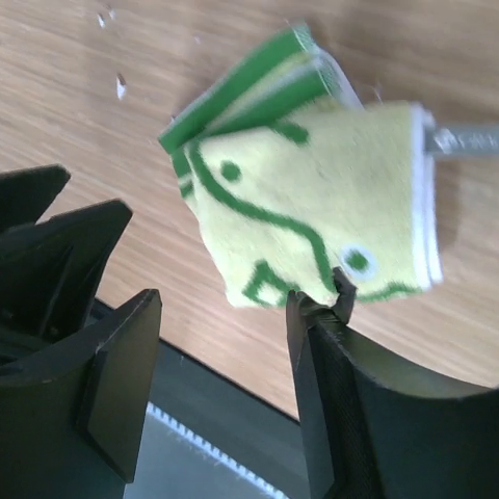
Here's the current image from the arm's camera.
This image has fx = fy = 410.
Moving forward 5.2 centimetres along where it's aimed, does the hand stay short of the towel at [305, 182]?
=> yes
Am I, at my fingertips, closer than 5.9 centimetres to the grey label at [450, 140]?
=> no
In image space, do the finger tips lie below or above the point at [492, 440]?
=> above
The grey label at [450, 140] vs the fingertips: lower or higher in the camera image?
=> higher
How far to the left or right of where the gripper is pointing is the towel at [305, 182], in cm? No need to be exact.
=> 4 to the right
